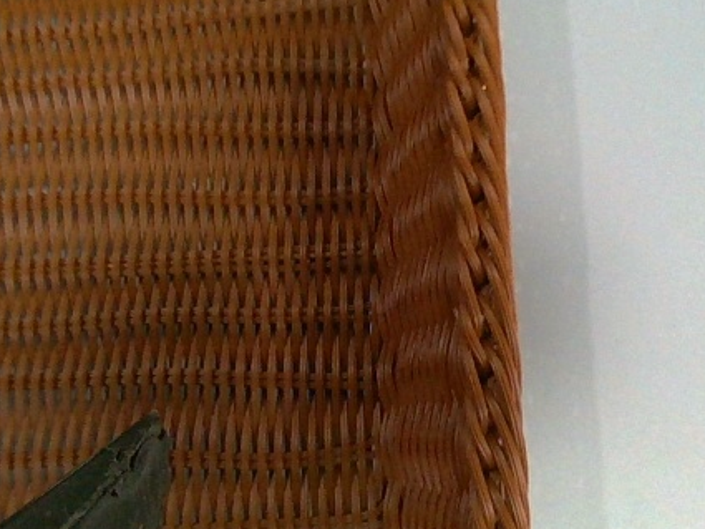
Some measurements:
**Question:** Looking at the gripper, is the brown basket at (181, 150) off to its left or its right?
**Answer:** I'd say left.

